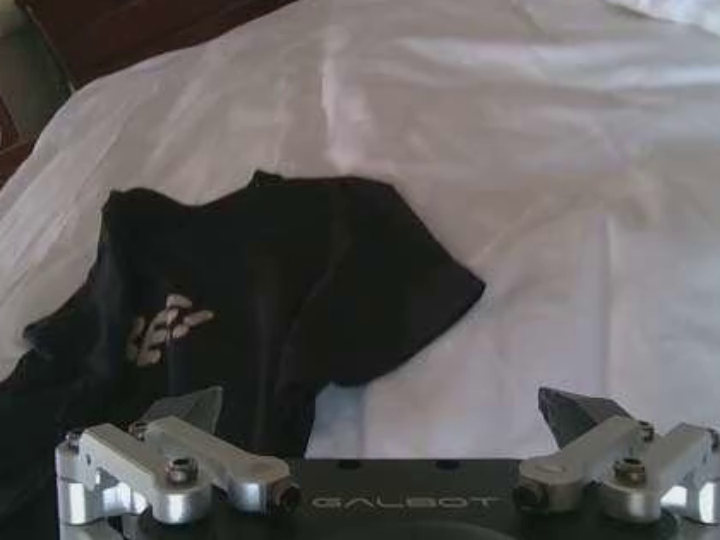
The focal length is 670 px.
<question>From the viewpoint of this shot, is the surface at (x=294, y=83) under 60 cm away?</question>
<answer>no</answer>
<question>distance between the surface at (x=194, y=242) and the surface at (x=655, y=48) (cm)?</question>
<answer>48.1 cm</answer>
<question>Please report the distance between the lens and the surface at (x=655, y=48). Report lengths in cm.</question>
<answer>62.7 cm</answer>
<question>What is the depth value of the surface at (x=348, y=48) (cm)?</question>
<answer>100.3 cm</answer>
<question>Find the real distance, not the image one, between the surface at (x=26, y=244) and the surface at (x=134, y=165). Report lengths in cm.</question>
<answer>18.8 cm</answer>
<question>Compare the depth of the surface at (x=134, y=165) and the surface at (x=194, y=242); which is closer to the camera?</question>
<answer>the surface at (x=194, y=242)</answer>
